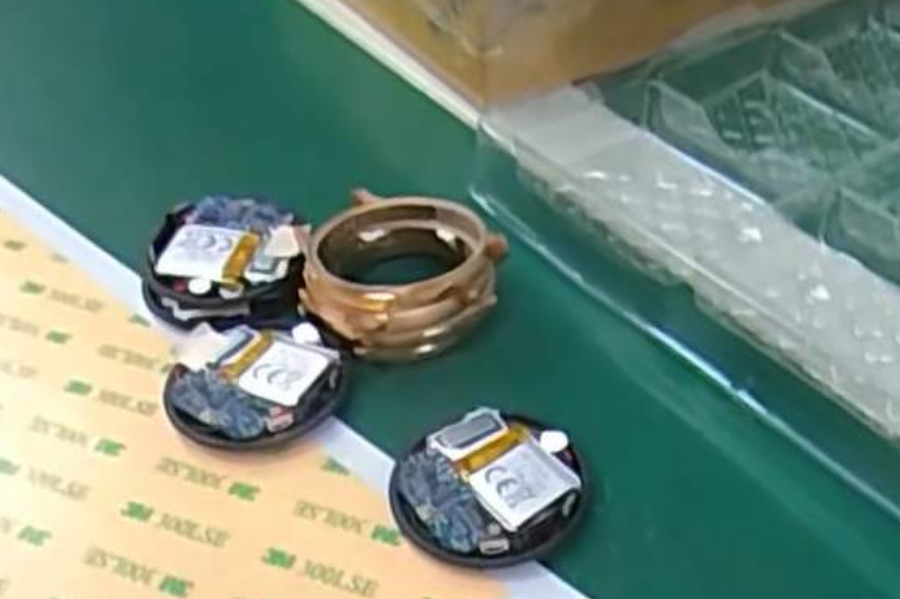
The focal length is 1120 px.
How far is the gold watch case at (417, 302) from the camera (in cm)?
28.4
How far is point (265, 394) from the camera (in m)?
0.265
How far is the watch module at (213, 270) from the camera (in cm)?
29.6
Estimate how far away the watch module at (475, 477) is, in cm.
24.3
